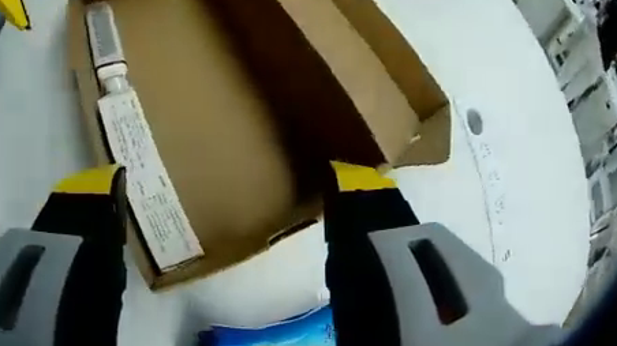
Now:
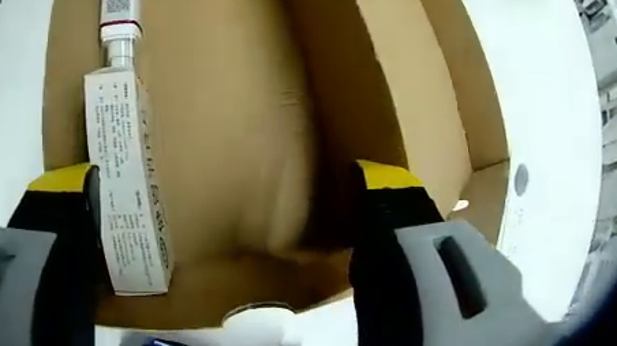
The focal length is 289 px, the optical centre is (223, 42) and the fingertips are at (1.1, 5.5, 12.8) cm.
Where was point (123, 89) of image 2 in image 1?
[130, 104]
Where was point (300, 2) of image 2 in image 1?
[248, 29]
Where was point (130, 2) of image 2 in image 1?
[116, 47]
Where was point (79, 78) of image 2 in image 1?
[92, 106]
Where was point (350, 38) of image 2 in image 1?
[293, 48]
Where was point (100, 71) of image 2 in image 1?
[108, 96]
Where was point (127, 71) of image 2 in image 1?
[130, 93]
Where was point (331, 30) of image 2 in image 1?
[277, 44]
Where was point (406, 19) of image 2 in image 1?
[329, 25]
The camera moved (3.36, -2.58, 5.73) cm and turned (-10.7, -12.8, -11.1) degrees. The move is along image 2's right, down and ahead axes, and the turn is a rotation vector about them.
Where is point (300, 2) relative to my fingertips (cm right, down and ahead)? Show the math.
Same point in image 1: (248, 29)
Lens distortion: too large to triangulate
Estimated depth ≈ 20.3 cm
Right of the camera ≈ 5.6 cm
Down from the camera ≈ -3.0 cm
Offset = (right, down, depth) - fingertips = (5.6, -3.0, 20.3) - (1.1, 5.5, 12.8) = (4.5, -8.5, 7.5) cm
Between the fingers? no
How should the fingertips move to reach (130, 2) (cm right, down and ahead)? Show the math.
Same point in image 1: (116, 47)
Lens distortion: small
Without the rotation = (116, 47) rotated by (10.7, 12.8, 11.1) degrees = (189, -20)
Disparity in x = 189 - 130 = 59 px
Pixels from centre = 189 - 223 = -34 px
Depth = (focal length · move right - pixels from centre · move ahead) / disparity = (289 · 3.36 - (-34) · 5.73) / 59 = (971.04 - (-194.82)) / 59 = 1165.86 / 59 = 19.8 cm
Right of the camera ≈ -6.7 cm
Down from the camera ≈ -2.9 cm
Offset = (right, down, depth) - fingertips = (-6.7, -2.9, 19.8) - (1.1, 5.5, 12.8) = (-7.8, -8.4, 7.0) cm
Between the fingers? no
